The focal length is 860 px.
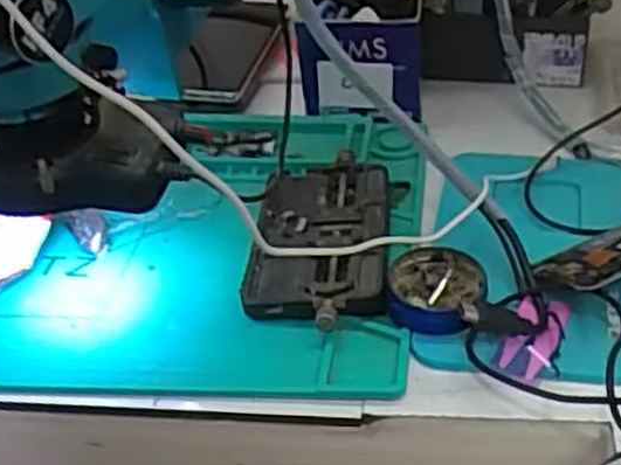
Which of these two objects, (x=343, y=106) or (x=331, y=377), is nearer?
(x=331, y=377)

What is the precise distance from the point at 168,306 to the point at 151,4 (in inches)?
7.03

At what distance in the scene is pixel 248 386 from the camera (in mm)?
487

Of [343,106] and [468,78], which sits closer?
[343,106]

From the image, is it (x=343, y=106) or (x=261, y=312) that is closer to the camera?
(x=261, y=312)

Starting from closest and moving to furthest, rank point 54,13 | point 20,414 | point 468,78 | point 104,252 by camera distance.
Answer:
1. point 54,13
2. point 20,414
3. point 104,252
4. point 468,78

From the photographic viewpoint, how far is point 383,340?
0.502 metres

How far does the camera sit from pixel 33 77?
429mm

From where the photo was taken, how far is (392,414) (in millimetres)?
463

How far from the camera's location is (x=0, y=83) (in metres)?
0.430

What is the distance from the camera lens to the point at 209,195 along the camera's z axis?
0.605 metres

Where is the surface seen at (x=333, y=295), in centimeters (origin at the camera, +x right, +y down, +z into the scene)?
(1.5, 3.7, 51.0)

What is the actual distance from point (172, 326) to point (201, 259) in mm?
59

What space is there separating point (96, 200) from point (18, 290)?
0.490 feet

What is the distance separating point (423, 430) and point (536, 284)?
11.6cm

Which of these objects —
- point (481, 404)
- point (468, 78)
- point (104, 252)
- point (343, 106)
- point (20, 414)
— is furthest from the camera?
point (468, 78)

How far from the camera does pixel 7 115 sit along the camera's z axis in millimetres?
449

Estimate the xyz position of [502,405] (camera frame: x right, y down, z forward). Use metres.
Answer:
(0.105, 0.095, 0.455)

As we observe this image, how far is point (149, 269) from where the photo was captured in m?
0.580

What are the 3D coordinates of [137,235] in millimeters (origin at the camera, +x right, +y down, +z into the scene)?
(-115, 3, 610)

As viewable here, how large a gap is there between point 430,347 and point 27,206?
0.742ft

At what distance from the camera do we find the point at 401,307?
500 mm

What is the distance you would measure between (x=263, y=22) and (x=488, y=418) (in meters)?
0.469
